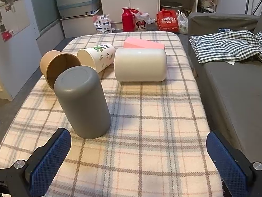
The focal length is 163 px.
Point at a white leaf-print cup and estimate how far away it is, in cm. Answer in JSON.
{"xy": [97, 56], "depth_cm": 35.0}
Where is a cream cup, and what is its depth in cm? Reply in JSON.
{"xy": [140, 63], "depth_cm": 31.6}
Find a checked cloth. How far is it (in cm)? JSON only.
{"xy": [231, 49], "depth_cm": 80.1}
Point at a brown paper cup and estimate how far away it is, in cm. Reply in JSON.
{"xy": [59, 66], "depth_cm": 37.2}
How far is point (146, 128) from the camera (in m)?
0.26
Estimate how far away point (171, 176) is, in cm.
19.4
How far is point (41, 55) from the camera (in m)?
1.55
